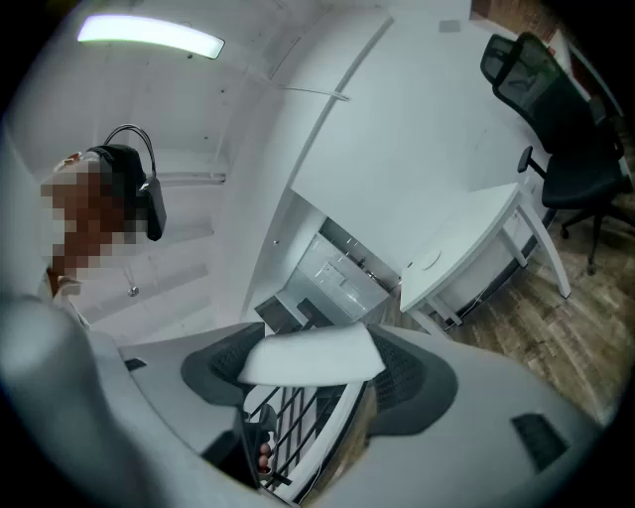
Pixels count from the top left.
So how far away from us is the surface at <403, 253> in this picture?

Around 123.3 cm.

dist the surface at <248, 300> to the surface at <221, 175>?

Straight line: 255.0 cm.

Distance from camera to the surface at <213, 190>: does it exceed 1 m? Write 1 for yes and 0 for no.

1

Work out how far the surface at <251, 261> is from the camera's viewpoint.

Roughly 233.0 cm.

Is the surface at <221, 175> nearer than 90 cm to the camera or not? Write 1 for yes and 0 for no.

0

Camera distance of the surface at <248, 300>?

It's about 307.3 cm away.

